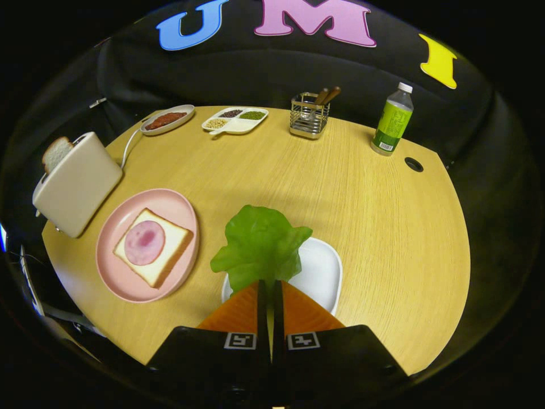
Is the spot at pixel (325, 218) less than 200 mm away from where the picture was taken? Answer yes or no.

No

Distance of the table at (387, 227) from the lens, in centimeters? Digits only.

25.4

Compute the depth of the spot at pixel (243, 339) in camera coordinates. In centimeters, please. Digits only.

6.1

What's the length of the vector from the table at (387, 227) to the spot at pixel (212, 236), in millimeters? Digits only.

273

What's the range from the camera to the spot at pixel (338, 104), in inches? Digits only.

19.1

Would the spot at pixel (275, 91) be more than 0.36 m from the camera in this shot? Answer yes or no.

Yes

